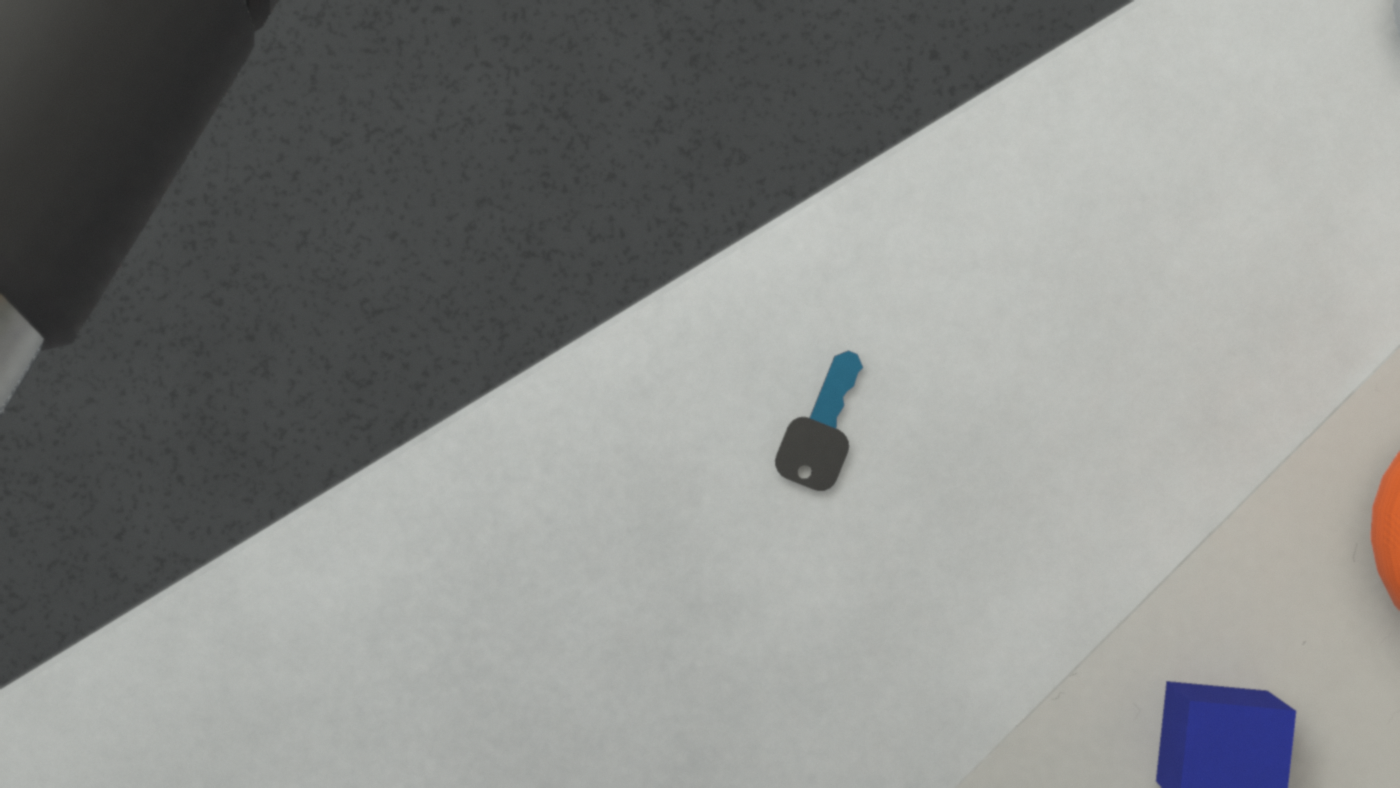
What distance separates the point at (1198,736) from the point at (173,198) (m)? Leave out the unit.
0.877
Which of the two, the key at (820,430) or the point at (256,53), is further from the camera?
point at (256,53)
Does the point at (67,376) appear closer to the camera than the point at (1260,67) in this picture? Return a boolean.
false
Give me the difference in range between the point at (759,185) and the point at (1230,690), the first being farther. [m] Leave out the unit.
0.696
Give me the range from the camera to the point at (1198,736). [m] Leave out the unit.
0.574
Judge whether the point at (173,198) lies more than 0.52 m away from the camera. Return a boolean.
true
